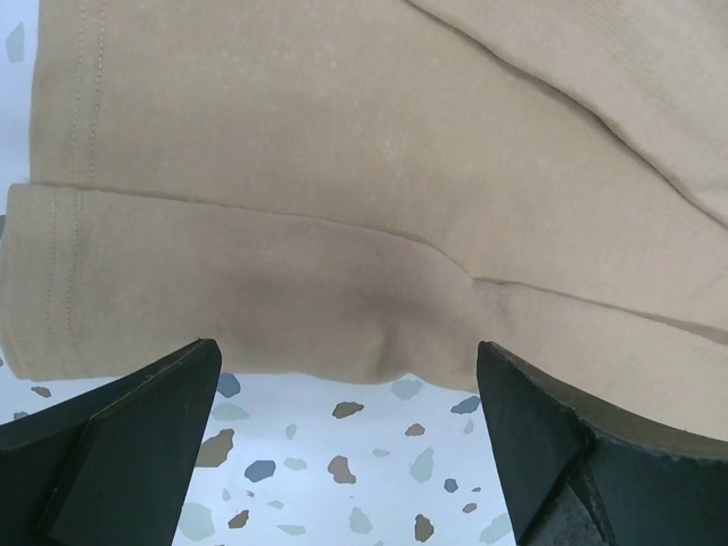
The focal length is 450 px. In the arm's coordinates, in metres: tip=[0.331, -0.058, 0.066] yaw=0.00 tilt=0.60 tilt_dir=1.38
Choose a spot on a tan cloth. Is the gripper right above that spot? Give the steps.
Tan cloth: at (345, 125)
Going straight down, the gripper lands at: (336, 300)
Gap right in the picture ≈ 0.004 m
Gap up in the picture ≈ 0.076 m
Picture right, in the arm's axes = (cos(yaw), sin(yaw)) = (cos(0.00), sin(0.00)) = (1.000, 0.000)
Picture up, in the arm's axes = (-sin(yaw), cos(yaw)) = (0.000, 1.000)
Move = gap right × picture right + gap up × picture up = 0.004 × (1.000, 0.000) + 0.076 × (0.000, 1.000) = (0.004, 0.076) m
New position = tip + move = (0.331, -0.058) + (0.004, 0.076) = (0.335, 0.018) m
Length of the move = √(0.004² + 0.076²) = 0.076 m
Lined up (within 0.02 m)? 0.076 ≥ 0.02, so no
